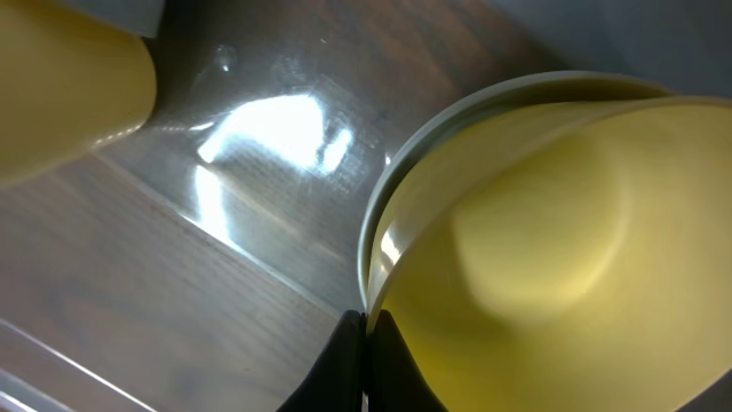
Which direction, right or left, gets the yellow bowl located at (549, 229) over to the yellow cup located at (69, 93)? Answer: left
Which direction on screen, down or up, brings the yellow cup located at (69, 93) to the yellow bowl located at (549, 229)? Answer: down
